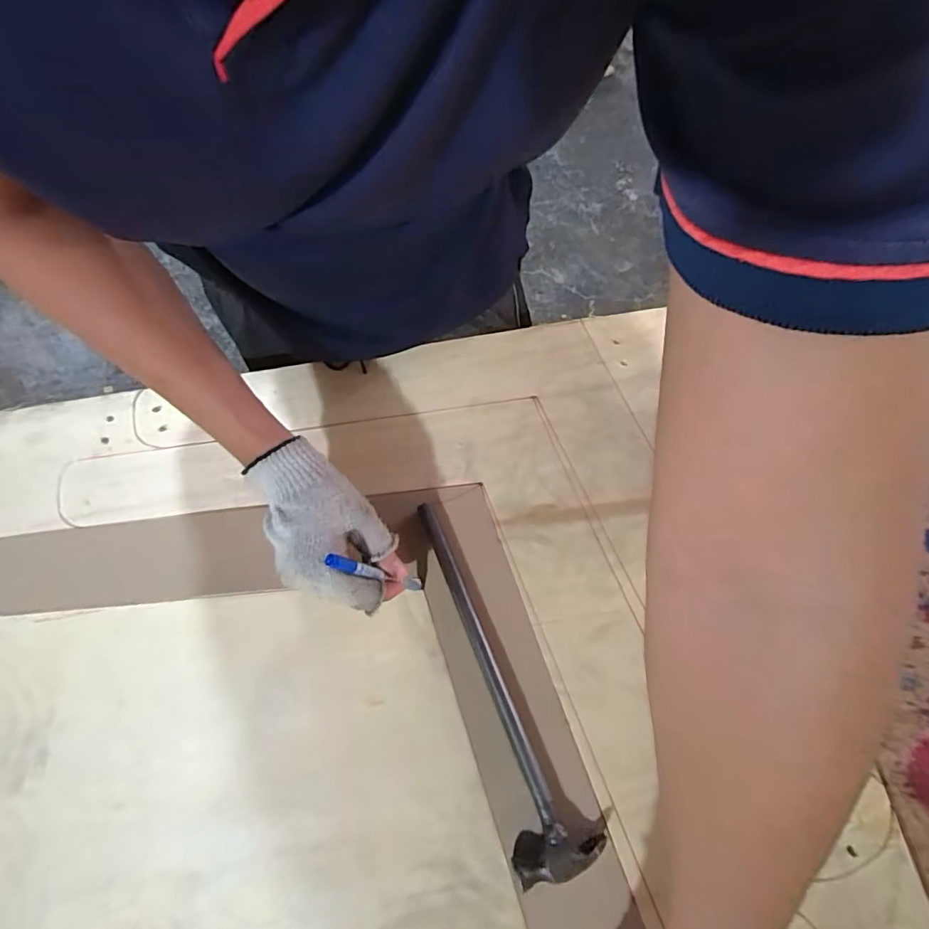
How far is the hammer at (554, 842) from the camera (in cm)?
43.6
